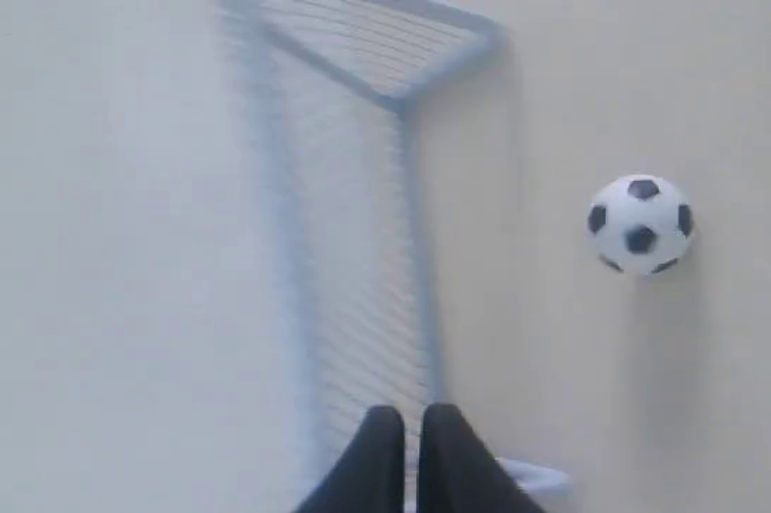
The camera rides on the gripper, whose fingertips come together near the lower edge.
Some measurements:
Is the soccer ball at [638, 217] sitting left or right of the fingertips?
For the soccer ball at [638, 217], it's right.
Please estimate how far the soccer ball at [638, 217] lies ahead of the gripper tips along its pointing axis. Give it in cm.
About 15.6 cm along the axis.
